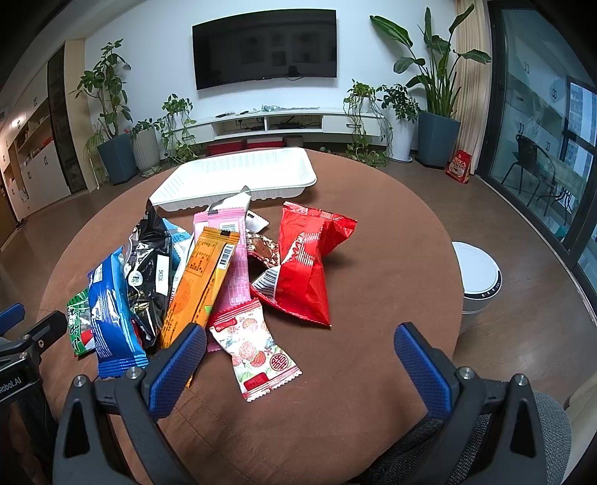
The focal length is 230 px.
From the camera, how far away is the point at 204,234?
0.191m

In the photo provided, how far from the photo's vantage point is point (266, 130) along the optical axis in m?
2.014

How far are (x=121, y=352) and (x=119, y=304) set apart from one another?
4.1cm

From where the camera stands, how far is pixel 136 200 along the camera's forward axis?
415 mm

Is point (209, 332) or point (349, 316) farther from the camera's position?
point (349, 316)

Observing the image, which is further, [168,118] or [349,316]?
[168,118]

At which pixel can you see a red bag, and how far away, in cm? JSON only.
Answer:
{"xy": [306, 261], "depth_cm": 18.9}

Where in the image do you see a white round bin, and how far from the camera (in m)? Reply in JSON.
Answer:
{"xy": [478, 272], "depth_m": 0.452}

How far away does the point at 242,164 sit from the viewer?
18.51 inches

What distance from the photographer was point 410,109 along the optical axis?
6.358 ft

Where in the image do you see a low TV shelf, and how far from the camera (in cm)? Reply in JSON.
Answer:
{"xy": [269, 123], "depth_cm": 206.0}

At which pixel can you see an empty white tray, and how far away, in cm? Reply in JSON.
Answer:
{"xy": [239, 179], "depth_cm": 42.5}

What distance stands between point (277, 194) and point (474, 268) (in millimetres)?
516

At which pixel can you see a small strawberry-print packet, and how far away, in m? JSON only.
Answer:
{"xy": [258, 354], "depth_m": 0.155}

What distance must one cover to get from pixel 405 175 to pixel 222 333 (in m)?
2.238

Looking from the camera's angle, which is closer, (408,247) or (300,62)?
(408,247)

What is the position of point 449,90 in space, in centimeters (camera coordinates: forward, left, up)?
(170.8, -178.2, 200.0)

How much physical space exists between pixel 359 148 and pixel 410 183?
0.701 m

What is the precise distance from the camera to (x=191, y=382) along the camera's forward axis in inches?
5.89

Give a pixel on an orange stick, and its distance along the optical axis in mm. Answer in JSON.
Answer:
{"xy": [202, 284], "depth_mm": 169}

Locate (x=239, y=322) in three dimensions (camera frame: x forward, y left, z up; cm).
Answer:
(16.9, 4.7, -4.9)

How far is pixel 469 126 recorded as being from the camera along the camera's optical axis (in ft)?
6.110

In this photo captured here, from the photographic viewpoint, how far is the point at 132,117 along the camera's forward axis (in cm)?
182.5
